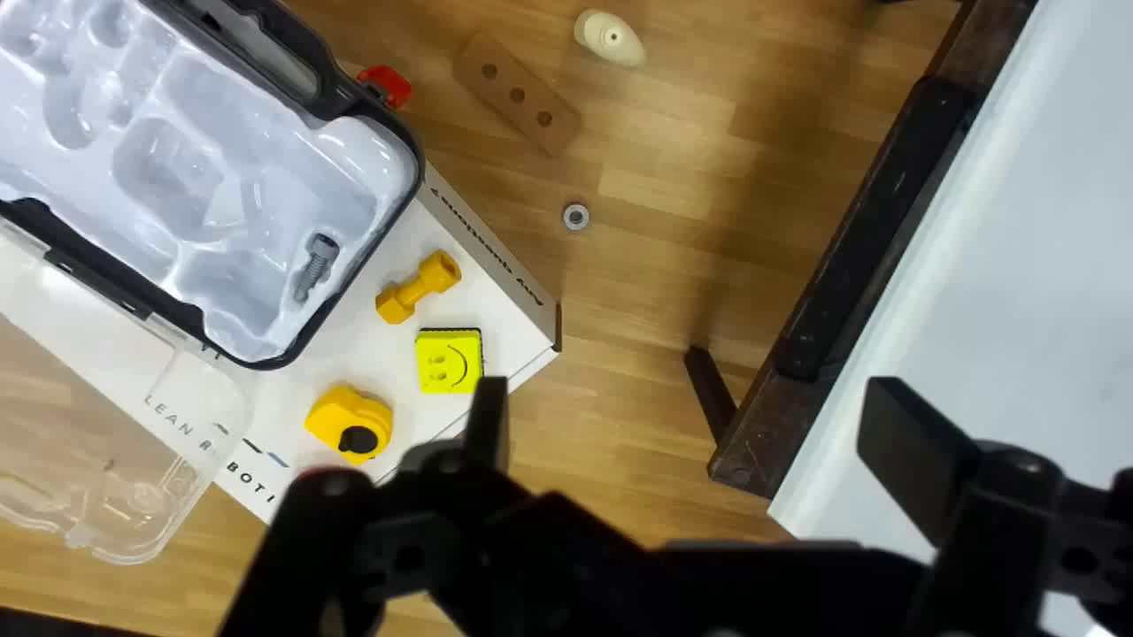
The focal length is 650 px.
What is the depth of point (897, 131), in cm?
38.4
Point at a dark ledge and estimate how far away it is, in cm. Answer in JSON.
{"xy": [875, 229], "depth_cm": 39.8}
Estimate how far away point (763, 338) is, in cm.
65.4
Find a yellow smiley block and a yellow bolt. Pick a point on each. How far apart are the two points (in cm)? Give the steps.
Yellow smiley block: at (449, 361), depth ≈ 52.4 cm
Yellow bolt: at (419, 287), depth ≈ 50.4 cm
Offset in the image plane ≈ 6.2 cm
Depth offset = 52.4 - 50.4 = 2.0 cm
Straight-line distance = √(offset in the image plane² + depth offset²) = √(6.2² + 2.0²) = 6.5 cm
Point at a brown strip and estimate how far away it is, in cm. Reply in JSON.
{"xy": [518, 91], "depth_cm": 56.7}
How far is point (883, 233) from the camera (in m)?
0.398
